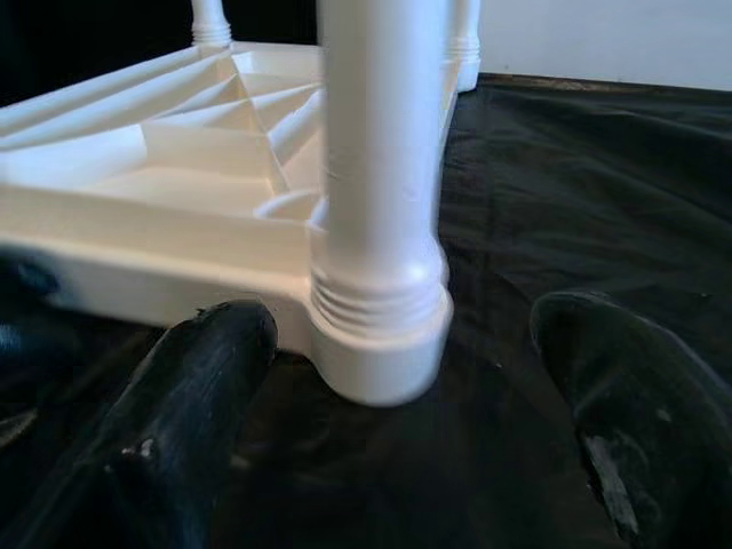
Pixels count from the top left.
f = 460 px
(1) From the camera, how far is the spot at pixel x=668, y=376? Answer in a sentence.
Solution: The camera is 64 mm from the spot at pixel x=668, y=376.
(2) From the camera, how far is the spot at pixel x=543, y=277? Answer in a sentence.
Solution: The camera is 220 mm from the spot at pixel x=543, y=277.
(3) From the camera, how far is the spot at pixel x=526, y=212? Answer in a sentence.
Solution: The camera is 272 mm from the spot at pixel x=526, y=212.
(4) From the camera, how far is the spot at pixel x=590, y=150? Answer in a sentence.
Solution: The camera is 347 mm from the spot at pixel x=590, y=150.
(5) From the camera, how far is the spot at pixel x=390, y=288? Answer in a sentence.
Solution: The camera is 134 mm from the spot at pixel x=390, y=288.
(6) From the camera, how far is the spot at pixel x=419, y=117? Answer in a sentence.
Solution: The camera is 113 mm from the spot at pixel x=419, y=117.
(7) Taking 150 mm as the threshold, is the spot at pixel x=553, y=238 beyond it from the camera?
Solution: yes
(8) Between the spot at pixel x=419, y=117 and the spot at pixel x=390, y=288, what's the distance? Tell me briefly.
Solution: Approximately 48 mm.
